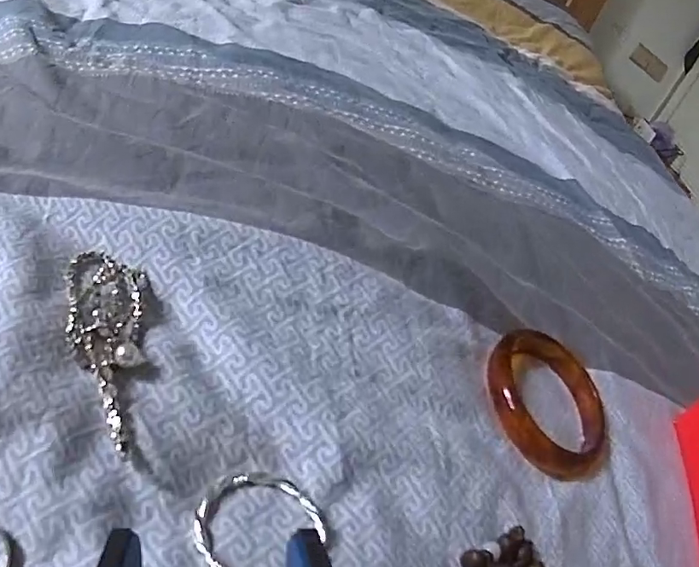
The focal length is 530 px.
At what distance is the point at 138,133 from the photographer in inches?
9.68

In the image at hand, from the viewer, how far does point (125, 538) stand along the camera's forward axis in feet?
0.319

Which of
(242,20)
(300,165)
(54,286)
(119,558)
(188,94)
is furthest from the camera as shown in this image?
(242,20)

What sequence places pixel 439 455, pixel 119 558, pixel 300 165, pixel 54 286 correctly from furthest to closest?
1. pixel 300 165
2. pixel 439 455
3. pixel 54 286
4. pixel 119 558

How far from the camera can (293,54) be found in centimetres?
42.2

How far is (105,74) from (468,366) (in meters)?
0.264

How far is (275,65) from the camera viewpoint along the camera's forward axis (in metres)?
0.382

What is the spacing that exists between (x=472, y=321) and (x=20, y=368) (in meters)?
0.193

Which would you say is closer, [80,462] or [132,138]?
[80,462]

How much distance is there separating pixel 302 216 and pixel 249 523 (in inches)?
5.48

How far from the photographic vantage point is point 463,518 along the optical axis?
172mm

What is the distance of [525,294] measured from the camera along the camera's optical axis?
289 mm

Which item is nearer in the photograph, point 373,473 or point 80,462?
point 80,462

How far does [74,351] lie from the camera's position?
14.7cm

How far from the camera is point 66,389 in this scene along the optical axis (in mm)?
137

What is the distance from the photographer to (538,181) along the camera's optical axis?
444mm

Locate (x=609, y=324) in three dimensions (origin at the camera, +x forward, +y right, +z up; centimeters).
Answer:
(32.1, 17.6, -1.7)

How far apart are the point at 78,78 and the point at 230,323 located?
203 millimetres

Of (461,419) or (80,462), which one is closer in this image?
(80,462)

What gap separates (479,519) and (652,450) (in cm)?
15.3

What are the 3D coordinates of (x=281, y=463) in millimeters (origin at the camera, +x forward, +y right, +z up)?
(155, -20, -56)

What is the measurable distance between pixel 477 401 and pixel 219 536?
126mm

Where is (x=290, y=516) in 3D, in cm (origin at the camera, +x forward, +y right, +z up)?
(14.4, -1.6, -6.8)
